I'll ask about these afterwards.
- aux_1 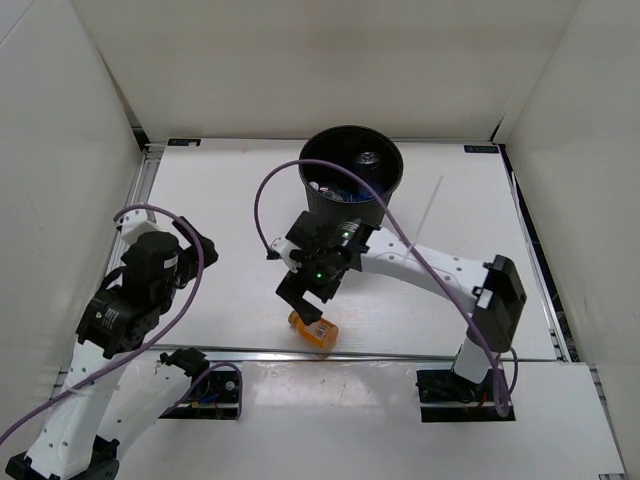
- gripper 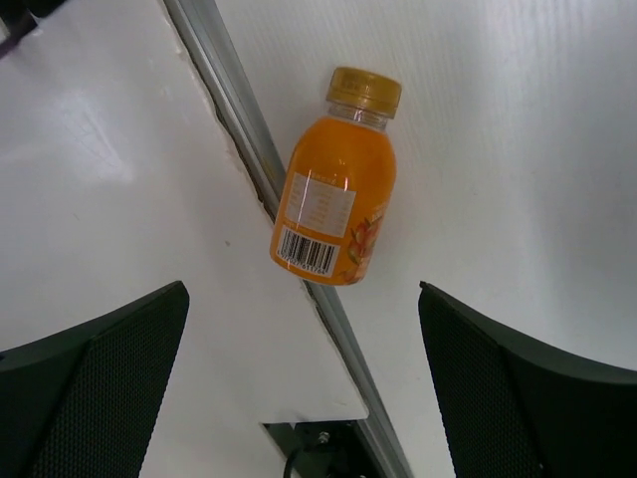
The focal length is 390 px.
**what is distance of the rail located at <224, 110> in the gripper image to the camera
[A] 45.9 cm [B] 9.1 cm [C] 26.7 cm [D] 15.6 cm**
C

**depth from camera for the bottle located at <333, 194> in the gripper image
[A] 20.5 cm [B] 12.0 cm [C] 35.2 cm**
A

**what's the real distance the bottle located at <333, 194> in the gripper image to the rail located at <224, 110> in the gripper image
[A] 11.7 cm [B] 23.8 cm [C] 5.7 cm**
A

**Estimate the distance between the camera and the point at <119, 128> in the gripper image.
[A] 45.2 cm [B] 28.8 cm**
B

